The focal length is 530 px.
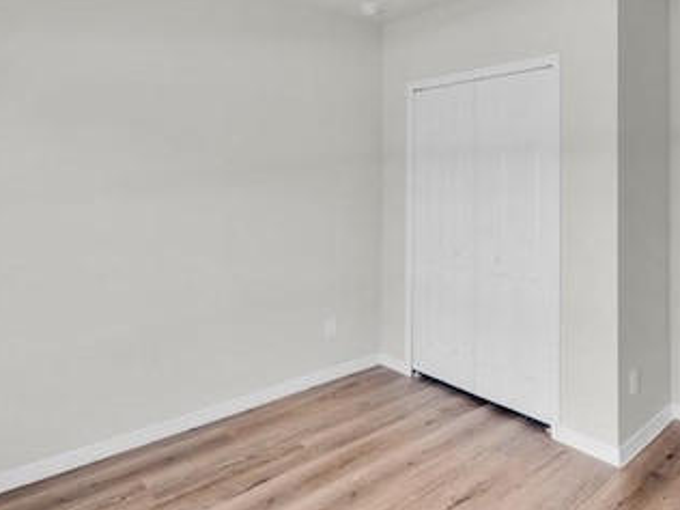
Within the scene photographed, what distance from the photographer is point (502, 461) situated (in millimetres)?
2791

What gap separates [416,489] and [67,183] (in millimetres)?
2263

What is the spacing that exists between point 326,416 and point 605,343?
173 cm

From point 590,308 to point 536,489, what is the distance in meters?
0.91

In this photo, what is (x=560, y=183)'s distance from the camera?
9.01 feet

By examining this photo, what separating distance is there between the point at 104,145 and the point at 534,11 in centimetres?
245

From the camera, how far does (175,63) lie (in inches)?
125

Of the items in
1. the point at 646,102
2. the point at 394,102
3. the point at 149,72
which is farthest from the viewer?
the point at 394,102

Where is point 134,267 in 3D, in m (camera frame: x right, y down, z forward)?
(-1.04, 0.03, 3.20)

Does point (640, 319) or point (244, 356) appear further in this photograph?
point (244, 356)

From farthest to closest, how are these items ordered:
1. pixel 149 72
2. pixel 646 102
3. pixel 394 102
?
pixel 394 102
pixel 149 72
pixel 646 102

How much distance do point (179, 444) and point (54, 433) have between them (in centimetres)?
58

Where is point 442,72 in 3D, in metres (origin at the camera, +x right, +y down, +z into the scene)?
(0.71, -1.26, 3.46)

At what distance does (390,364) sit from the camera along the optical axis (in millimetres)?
4201

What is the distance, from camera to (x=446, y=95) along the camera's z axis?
3461mm

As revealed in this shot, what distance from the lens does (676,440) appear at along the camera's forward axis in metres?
2.78

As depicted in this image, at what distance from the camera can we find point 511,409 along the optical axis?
3.27 meters

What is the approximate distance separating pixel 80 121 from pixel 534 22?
2.47 meters

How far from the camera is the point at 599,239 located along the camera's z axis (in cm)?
258

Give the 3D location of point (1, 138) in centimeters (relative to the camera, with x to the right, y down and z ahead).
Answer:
(-150, -57, 279)

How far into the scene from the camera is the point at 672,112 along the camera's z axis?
2748 millimetres

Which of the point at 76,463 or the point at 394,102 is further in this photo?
the point at 394,102
